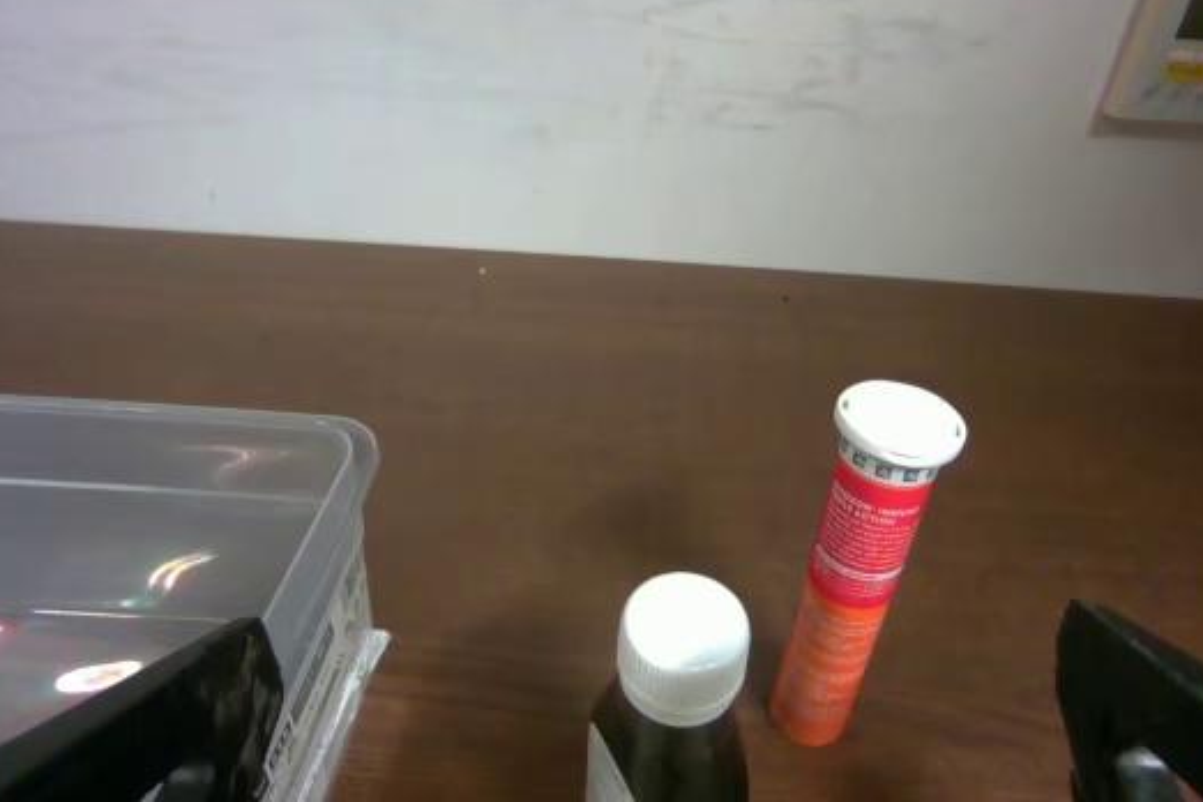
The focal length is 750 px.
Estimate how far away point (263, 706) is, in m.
0.084
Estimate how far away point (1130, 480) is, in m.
0.408
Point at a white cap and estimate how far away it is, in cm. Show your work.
Position in the image: (685, 628)
Edge pixels: (683, 572), (683, 727)
Apparent size = 727 - 572 = 155 px
Physical size ~ 3.3 cm
Depth = focal length * physical size / apparent size = 750 * 3.3 / 155 = 16.0 cm
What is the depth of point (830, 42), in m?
0.543
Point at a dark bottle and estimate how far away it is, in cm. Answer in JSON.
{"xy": [667, 754], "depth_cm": 16.7}
